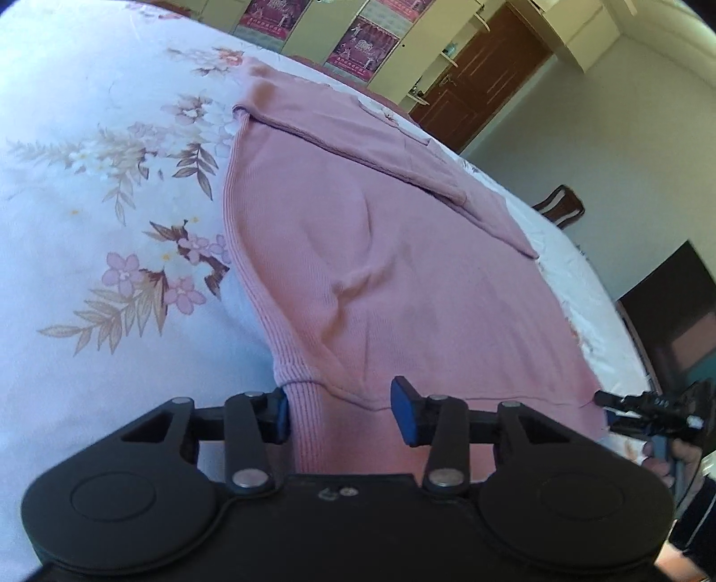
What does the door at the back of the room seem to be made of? Wood
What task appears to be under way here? Folding clothing
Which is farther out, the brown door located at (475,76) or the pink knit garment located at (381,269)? the brown door
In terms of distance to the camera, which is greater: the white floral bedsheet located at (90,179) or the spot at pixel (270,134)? the spot at pixel (270,134)
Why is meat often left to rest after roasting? Resting lets the juices settle so the meat stays moist when it is cut.
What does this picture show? A pink garment lies partly folded on a pale flower-patterned cloth in a room, with a black gripper in the foreground and another held by a hand at the right.
